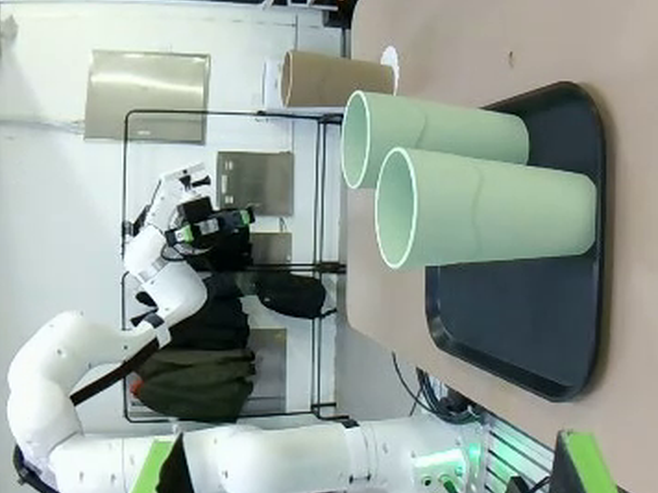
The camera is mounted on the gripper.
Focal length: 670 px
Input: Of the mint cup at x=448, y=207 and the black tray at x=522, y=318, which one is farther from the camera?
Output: the black tray
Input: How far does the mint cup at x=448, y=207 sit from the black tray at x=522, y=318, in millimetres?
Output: approx. 212 millimetres
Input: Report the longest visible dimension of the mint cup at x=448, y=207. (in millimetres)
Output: approx. 170 millimetres
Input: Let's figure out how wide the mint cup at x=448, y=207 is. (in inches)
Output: approx. 2.8 inches
